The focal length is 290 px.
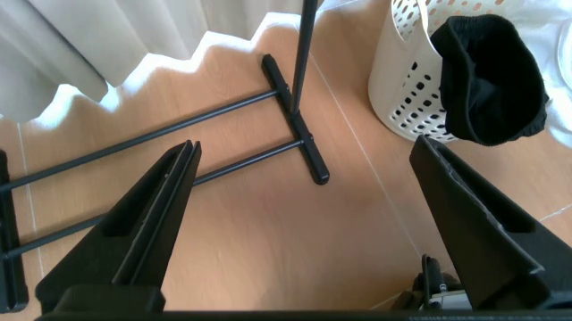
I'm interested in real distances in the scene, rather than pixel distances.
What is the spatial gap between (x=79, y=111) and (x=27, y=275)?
1.361 feet

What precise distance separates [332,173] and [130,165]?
52.0 cm

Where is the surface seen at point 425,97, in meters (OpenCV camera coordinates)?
(0.288, -0.128, 0.592)

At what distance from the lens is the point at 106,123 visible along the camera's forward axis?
783mm

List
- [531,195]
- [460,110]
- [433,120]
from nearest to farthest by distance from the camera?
[460,110]
[433,120]
[531,195]

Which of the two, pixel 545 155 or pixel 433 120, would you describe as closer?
pixel 433 120

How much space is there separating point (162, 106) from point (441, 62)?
0.679 metres

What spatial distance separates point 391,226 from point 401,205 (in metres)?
0.061

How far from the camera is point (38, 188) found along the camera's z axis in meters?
0.724

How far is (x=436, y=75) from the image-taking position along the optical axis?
519mm

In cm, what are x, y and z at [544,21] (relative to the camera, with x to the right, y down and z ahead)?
(45.0, -23.9, 50.3)

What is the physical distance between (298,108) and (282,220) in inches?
11.36

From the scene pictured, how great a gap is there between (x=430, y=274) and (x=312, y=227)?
291mm

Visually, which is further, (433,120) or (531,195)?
(531,195)

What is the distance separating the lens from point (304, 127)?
76.7 cm

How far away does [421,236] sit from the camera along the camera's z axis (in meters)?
0.720

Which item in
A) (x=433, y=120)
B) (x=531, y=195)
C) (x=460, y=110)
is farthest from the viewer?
(x=531, y=195)

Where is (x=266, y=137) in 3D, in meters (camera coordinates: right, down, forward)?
(-0.045, -0.061, 0.788)

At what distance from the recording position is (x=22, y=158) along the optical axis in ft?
2.439

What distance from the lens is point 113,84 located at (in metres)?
0.768

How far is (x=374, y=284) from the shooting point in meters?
0.678

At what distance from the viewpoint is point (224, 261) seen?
2.236 ft
